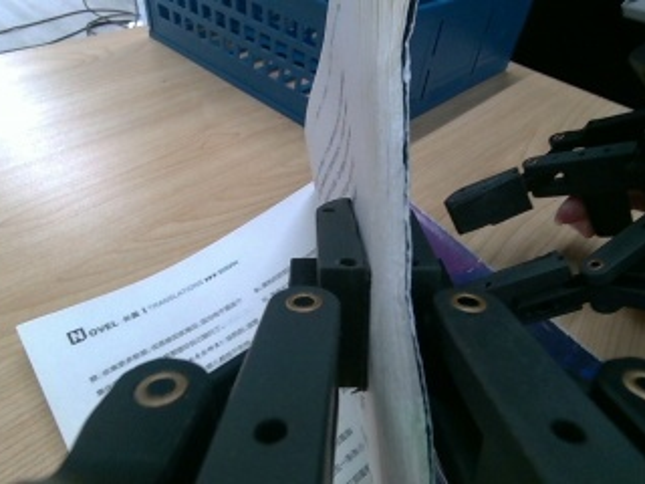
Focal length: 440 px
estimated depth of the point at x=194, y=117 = 32.3 centimeters
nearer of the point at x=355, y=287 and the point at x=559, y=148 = The point at x=355, y=287
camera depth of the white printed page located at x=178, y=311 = 20.2 centimeters
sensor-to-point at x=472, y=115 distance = 36.4 centimeters
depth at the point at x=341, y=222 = 10.0 centimeters
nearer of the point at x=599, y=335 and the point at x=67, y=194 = The point at x=599, y=335
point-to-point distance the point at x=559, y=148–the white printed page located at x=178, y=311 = 20.7 centimeters
